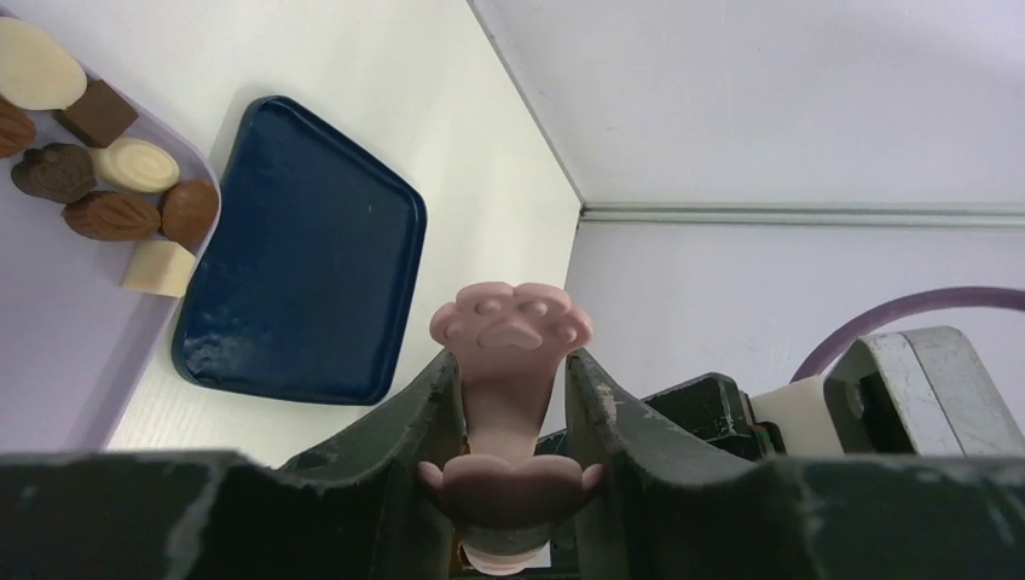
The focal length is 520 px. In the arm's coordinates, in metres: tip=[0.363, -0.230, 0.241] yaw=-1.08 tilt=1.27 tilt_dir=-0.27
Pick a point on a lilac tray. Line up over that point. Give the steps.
Lilac tray: pixel (80, 326)
Where the gripper would land: (79, 310)
Offset right in the image: about 0.000 m
Offset up in the image: about -0.007 m
Image right, in the arm's axes = (cos(yaw), sin(yaw)) = (cos(-1.08), sin(-1.08)) = (0.471, -0.882)
Image up, in the arm's axes = (-sin(yaw), cos(yaw)) = (0.882, 0.471)
Move = offset right * image right + offset up * image up = 0.000 * (0.471, -0.882) + (-0.007) * (0.882, 0.471) = (-0.006, -0.003) m
New position = tip + move = (0.363, -0.230) + (-0.006, -0.003) = (0.357, -0.233) m
Length of the move = sqrt((-0.006)^2 + (-0.003)^2) = 0.007 m
Already lined up (within 0.02 m)? 0.007 < 0.02, so yes
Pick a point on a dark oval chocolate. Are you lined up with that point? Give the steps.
Dark oval chocolate: pixel (111, 216)
Where the gripper would land: (79, 310)
Offset right in the image: about 0.009 m
Offset up in the image: about 0.044 m
Image right, in the arm's axes = (cos(yaw), sin(yaw)) = (cos(-1.08), sin(-1.08)) = (0.471, -0.882)
Image up, in the arm's axes = (-sin(yaw), cos(yaw)) = (0.882, 0.471)
Move = offset right * image right + offset up * image up = 0.009 * (0.471, -0.882) + 0.044 * (0.882, 0.471) = (0.043, 0.013) m
New position = tip + move = (0.363, -0.230) + (0.043, 0.013) = (0.406, -0.217) m
Length of the move = sqrt(0.043^2 + 0.013^2) = 0.045 m
Lined up (within 0.02 m)? 0.045 >= 0.02, so no
